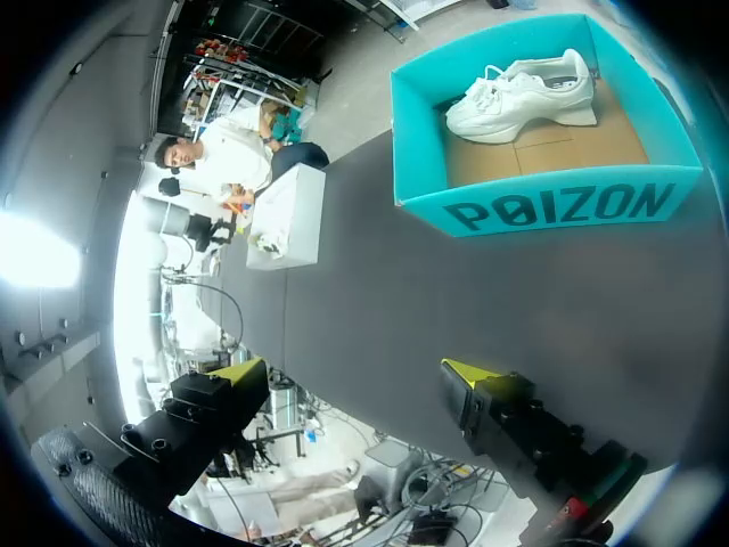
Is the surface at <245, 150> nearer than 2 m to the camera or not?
yes
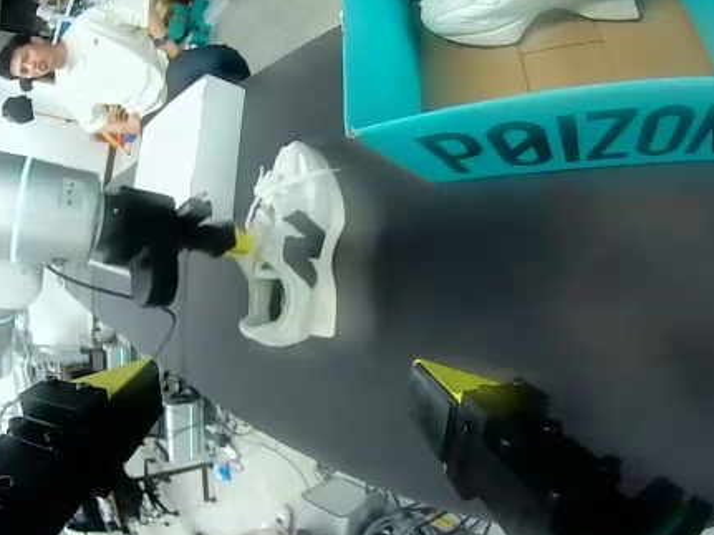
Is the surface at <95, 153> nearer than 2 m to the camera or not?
no
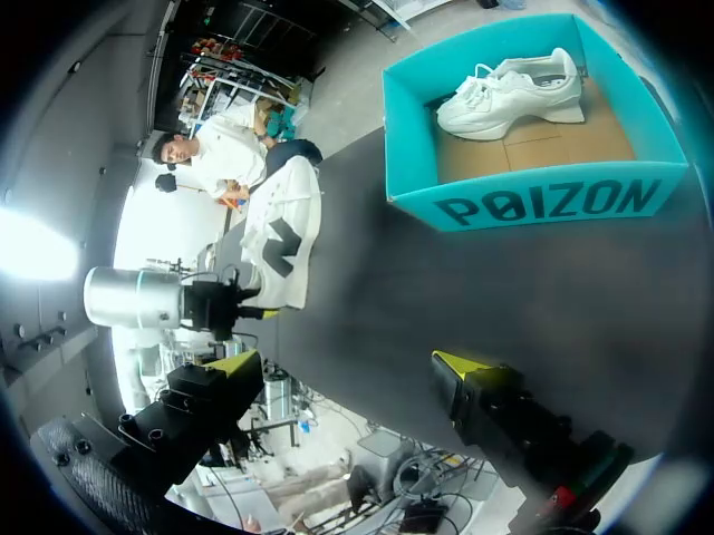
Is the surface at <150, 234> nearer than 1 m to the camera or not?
no
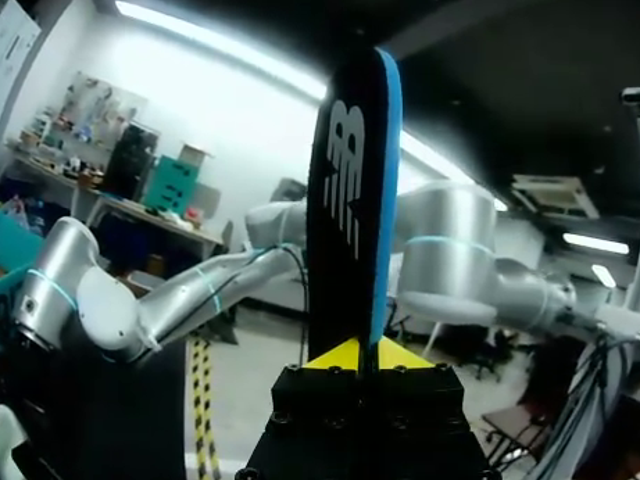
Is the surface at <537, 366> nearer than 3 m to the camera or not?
yes
